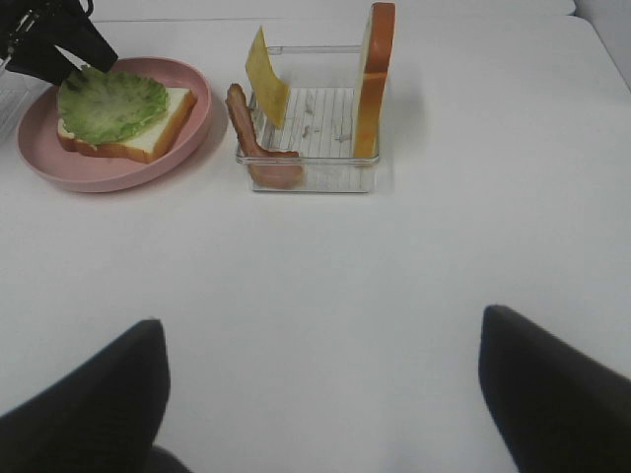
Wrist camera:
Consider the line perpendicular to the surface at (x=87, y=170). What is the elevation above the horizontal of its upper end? 88 deg.
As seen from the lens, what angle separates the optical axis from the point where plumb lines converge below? 39 deg.
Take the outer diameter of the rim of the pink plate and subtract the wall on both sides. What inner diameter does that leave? 0.198 m.
